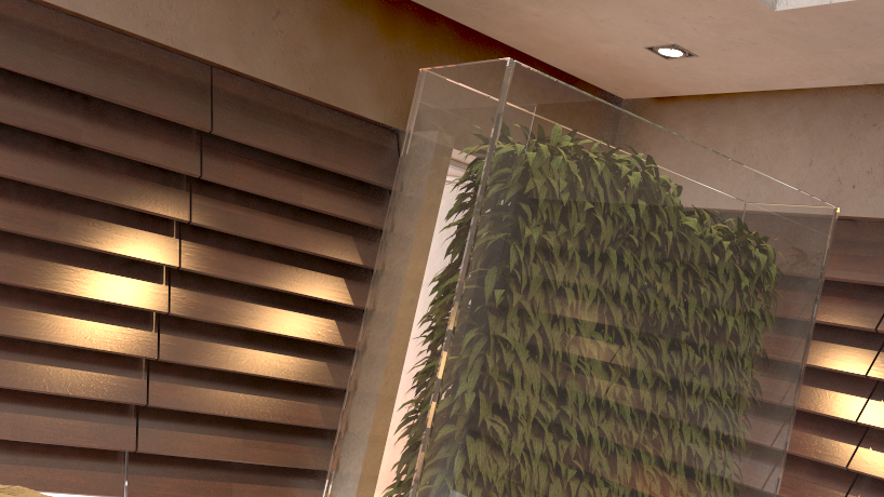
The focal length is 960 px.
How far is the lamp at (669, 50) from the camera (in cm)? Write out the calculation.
Opposite edges: (647, 47), (696, 56)
True span: about 21.4 cm
Span in the image = sqrt((696 - 647)^2 + (56 - 47)^2) = 50 px
Distance from the camera = focal length * true span / span in the image = 960 * 21.4 / 50 = 410.9 cm
